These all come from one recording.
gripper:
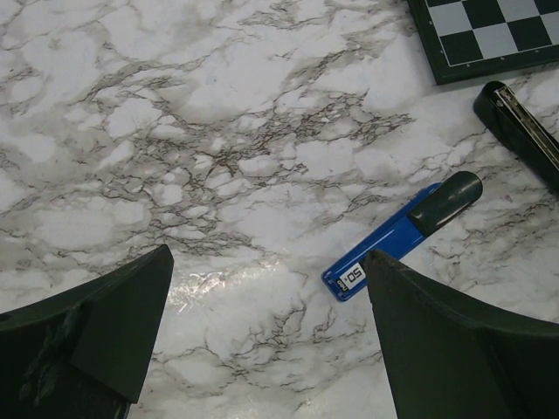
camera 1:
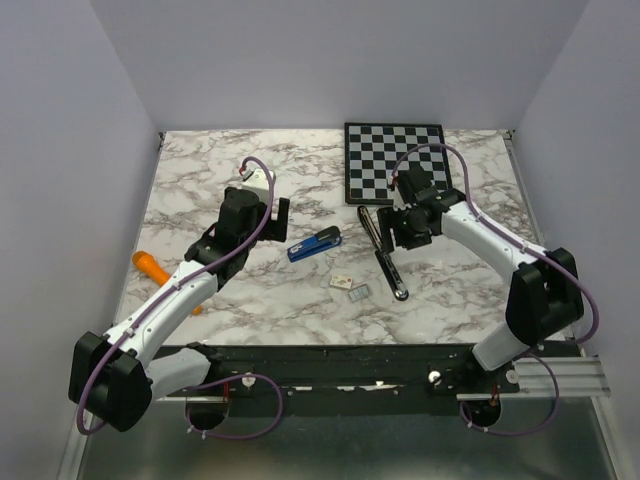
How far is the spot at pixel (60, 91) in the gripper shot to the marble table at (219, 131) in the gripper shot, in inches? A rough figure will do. 7 inches.
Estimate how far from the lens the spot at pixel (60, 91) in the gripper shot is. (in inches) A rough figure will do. 14 inches.
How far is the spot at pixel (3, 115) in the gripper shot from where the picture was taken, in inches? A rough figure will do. 14 inches.
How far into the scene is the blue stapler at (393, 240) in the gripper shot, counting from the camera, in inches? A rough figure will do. 11 inches.
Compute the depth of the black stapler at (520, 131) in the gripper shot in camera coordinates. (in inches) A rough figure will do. 12 inches.
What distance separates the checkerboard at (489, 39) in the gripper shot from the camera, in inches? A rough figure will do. 13 inches.
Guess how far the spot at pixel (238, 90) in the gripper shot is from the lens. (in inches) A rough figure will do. 14 inches.
